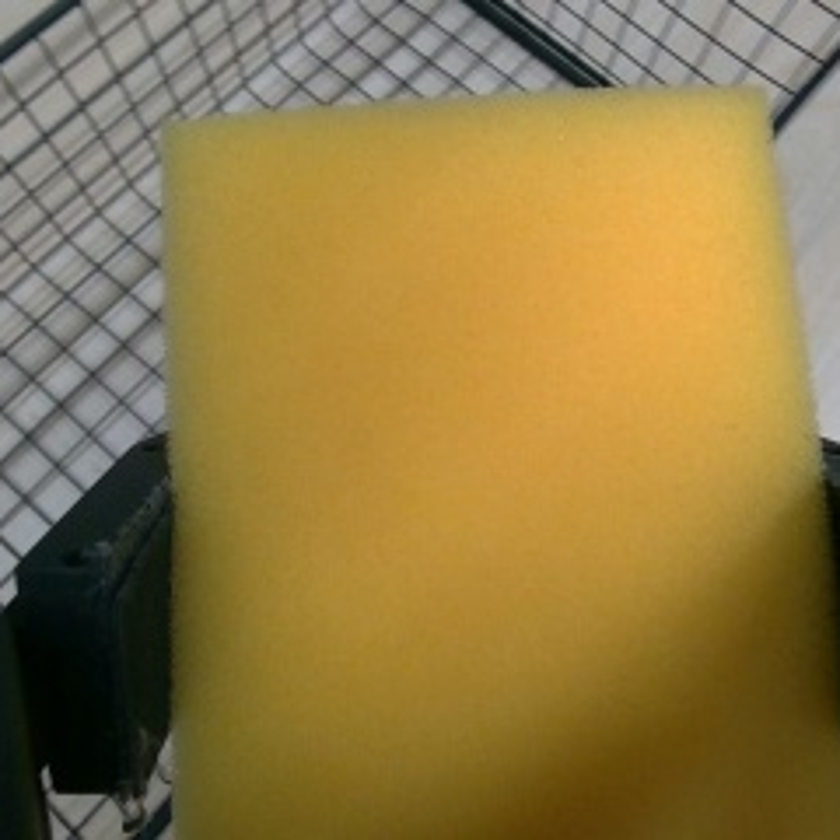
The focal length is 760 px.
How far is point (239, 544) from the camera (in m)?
0.071
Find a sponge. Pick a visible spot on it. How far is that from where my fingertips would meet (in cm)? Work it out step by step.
Where the fingertips would meet: pixel (481, 470), depth: about 11.4 cm
Sponge: pixel (488, 474), depth: about 7.0 cm
Forward = object depth - fingertip depth = 7.0 - 11.4 = -4.4 cm
Right of the fingertips: about -0.3 cm
Down from the fingertips: about -0.2 cm
Distance = sqrt(forward^2 + right^2 + down^2) = sqrt((-4.4)^2 + (-0.3)^2 + (-0.2)^2) = 4.4 cm
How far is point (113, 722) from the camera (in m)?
0.064
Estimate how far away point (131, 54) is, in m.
0.260
